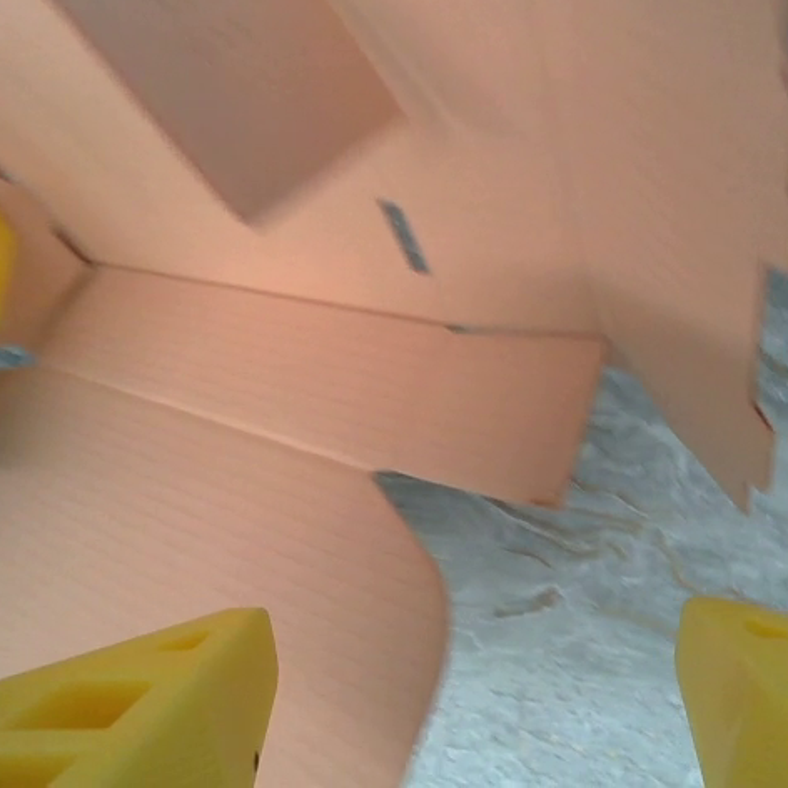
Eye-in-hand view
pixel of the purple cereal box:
not found
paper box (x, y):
(266, 438)
